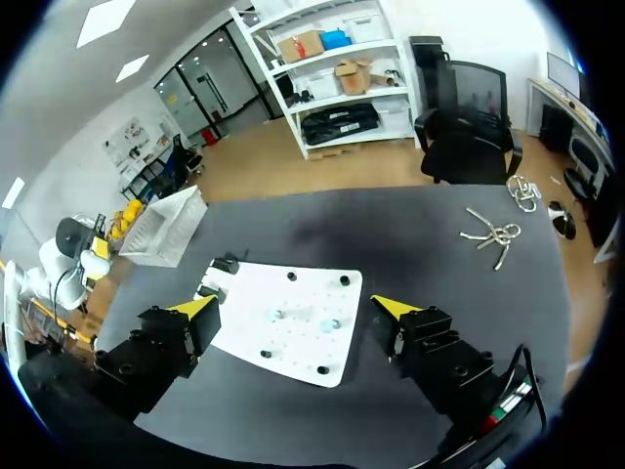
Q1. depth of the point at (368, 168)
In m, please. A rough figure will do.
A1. 1.61

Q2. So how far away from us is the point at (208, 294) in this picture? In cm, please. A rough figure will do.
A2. 32

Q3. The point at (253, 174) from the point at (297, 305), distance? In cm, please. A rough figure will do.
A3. 223

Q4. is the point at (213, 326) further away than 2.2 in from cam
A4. Yes.

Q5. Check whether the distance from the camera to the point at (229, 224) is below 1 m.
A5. Yes.

